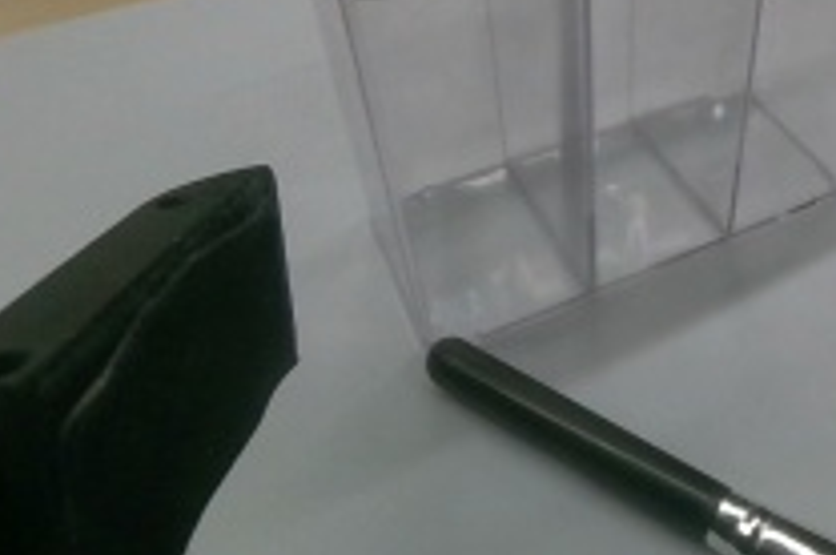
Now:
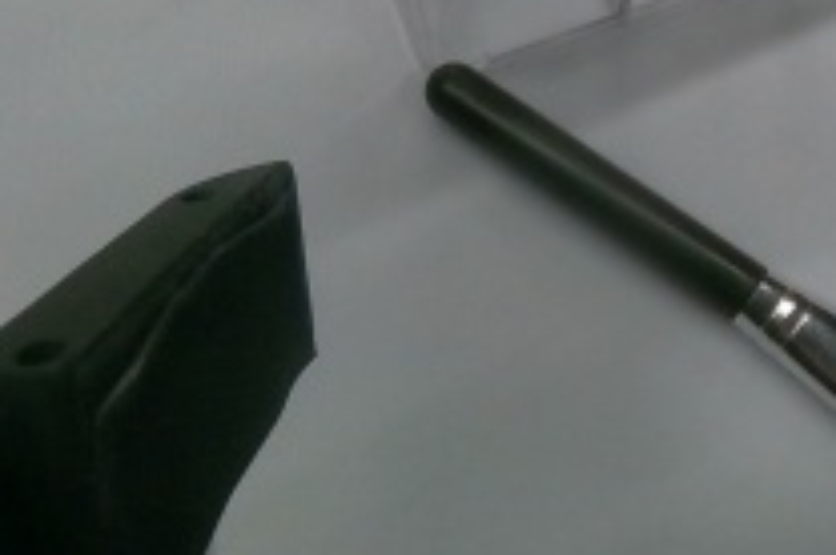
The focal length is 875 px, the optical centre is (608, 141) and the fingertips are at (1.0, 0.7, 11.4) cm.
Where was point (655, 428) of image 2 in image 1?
out of view
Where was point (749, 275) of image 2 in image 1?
[712, 497]
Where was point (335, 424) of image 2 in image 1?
out of view
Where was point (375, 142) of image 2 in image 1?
[382, 414]
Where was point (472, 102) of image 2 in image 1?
[465, 368]
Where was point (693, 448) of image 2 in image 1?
out of view
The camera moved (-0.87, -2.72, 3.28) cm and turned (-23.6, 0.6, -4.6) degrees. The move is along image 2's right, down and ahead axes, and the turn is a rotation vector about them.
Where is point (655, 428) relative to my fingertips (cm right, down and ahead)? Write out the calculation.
Same point in image 1: out of view, so can't triangulate
Estimated depth ~ 15.5 cm
Right of the camera = (x - centre x) * depth / focal length = (655 - 608) * 15.5 / 875 = 0.8 cm
Down from the camera = (y - centre y) * depth / focal length = (428 - 141) * 15.5 / 875 = 5.1 cm
From the fingertips = (right, down, depth) - fingertips = (0.8, 5.1, 15.5) - (1.0, 0.7, 11.4) = (-0.2, 4.4, 4.1) cm
If I closed now, would that point be between the fingertips? no
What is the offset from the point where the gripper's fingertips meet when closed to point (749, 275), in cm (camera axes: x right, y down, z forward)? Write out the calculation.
Same point in image 1: (712, 497)
Lens distortion: small
Corrected for the turn = (712, 497) rotated by (23.6, -0.6, 4.6) degrees = (682, 125)
Disparity in y = 125 - 275 = -150 px
Pixels from centre = 125 - 141 = -16 px
Depth = (focal length * move down - pixels from centre * move ahead) / disparity = (875 * (-2.72) - (-16) * 3.28) / (-150) = (-2380 - (-52.48)) / (-150) = -2327.52 / (-150) = 15.5 cm
Right of the camera = (x - centre x) * depth / focal length = (749 - 608) * 15.5 / 875 = 2.5 cm
Down from the camera = (y - centre y) * depth / focal length = (275 - 141) * 15.5 / 875 = 2.4 cm
From the fingertips = (right, down, depth) - fingertips = (2.5, 2.4, 15.5) - (1.0, 0.7, 11.4) = (1.5, 1.7, 4.1) cm
If I closed now, would that point be between the fingertips? no
